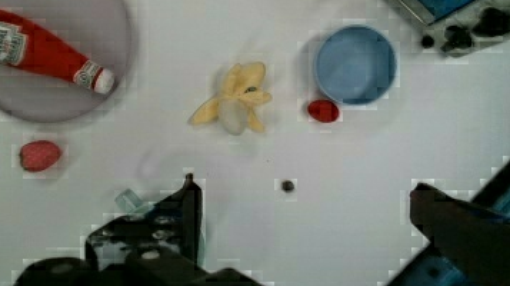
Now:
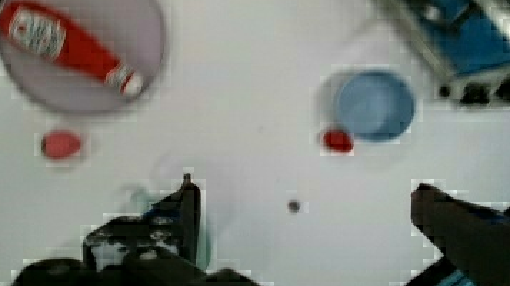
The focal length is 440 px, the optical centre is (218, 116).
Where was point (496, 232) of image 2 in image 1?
on the gripper
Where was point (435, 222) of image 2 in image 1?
on the gripper
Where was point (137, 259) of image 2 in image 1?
on the gripper
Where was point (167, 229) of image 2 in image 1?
on the gripper
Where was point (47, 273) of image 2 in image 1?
on the gripper
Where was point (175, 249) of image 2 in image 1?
on the gripper
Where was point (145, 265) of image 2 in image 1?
on the gripper
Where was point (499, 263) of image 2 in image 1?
on the gripper
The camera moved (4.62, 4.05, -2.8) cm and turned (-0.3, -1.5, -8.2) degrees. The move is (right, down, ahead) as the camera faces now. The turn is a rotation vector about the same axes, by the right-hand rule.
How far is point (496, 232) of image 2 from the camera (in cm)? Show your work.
In image 1: it moves with the camera, so can't triangulate
Depth ≈ 12.0 cm
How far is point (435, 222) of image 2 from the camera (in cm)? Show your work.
In image 1: it moves with the camera, so can't triangulate
Depth ≈ 15.1 cm
